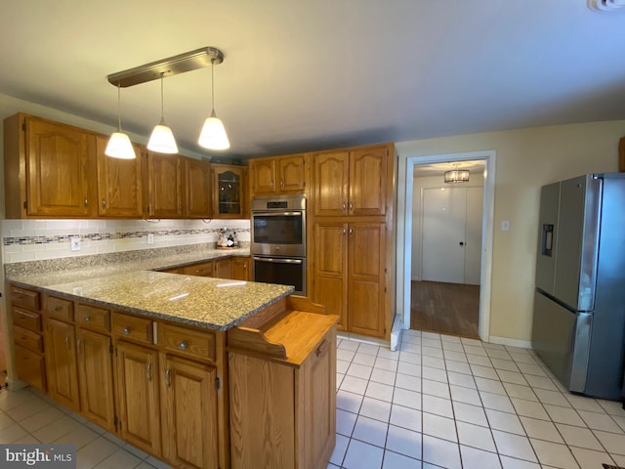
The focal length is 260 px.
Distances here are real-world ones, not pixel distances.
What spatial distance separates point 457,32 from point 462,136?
1808mm

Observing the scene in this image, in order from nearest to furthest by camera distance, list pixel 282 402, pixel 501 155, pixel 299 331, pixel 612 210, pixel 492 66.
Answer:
pixel 282 402, pixel 299 331, pixel 492 66, pixel 612 210, pixel 501 155

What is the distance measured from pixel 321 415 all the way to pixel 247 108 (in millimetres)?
2196

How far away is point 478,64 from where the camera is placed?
1.49 m

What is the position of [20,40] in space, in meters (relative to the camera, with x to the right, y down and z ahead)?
(-1.48, -0.98, 1.29)

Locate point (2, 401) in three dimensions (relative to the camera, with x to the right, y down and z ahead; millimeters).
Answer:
(-2268, 1218, 1869)

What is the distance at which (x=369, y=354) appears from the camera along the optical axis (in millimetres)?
2537

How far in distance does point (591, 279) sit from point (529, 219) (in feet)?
3.04

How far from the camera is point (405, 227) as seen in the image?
304cm

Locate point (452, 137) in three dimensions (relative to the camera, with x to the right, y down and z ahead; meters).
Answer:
(1.55, -1.07, 2.82)

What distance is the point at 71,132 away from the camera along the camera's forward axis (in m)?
1.98

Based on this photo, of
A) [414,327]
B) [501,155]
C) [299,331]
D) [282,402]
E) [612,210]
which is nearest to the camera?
[282,402]

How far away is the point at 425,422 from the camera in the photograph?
1674 millimetres

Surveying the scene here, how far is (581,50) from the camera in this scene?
136cm

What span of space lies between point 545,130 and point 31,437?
4683 millimetres

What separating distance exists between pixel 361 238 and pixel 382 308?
733 mm

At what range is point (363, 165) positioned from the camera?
258 cm

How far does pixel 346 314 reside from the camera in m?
2.76

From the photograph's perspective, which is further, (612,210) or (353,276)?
(353,276)

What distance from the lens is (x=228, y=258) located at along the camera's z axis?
10.6 ft

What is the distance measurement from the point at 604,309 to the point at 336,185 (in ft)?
7.55

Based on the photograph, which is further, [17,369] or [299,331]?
[17,369]

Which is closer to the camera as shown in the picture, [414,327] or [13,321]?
[13,321]
